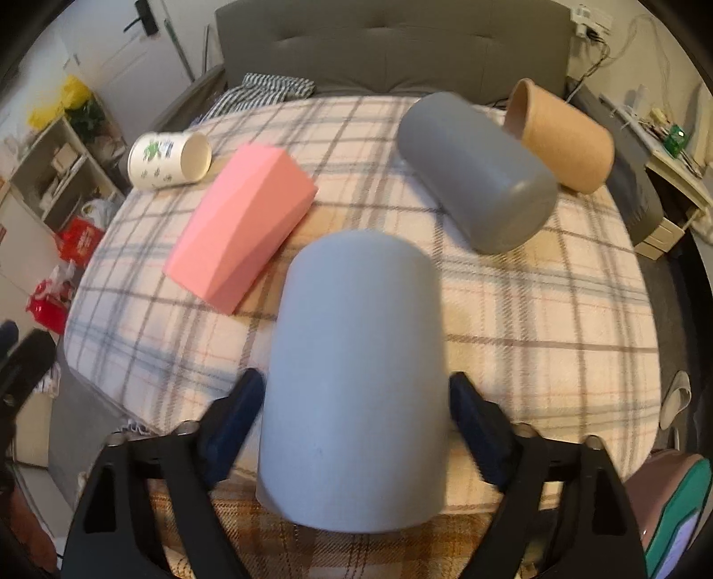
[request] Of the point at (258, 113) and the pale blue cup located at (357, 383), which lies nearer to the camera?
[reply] the pale blue cup located at (357, 383)
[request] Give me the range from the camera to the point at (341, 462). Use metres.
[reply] 0.064 m
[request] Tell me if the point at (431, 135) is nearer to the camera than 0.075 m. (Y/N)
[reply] N
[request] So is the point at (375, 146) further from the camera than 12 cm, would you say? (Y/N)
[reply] Y
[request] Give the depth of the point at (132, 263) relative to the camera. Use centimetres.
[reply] 20.1 cm
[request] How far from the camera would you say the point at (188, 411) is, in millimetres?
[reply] 138 mm
